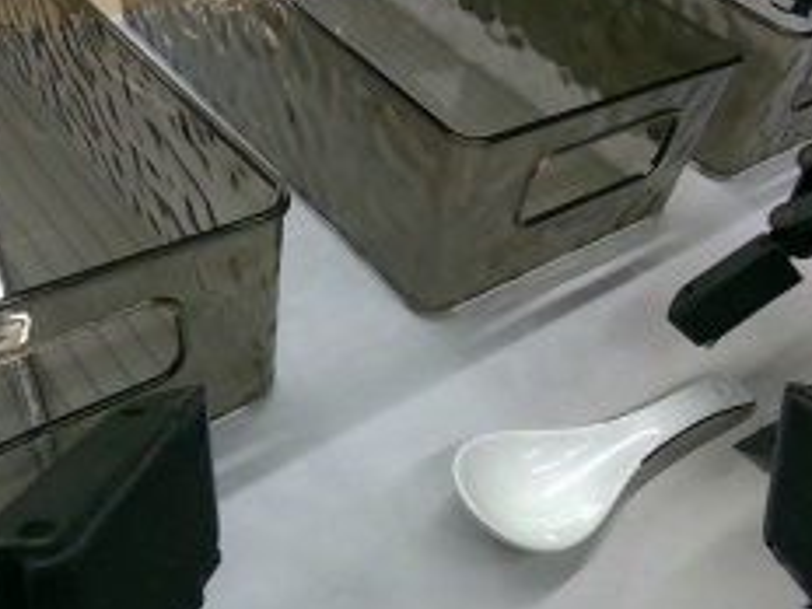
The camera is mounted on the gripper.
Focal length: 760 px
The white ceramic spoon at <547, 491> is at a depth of 0.240 metres.
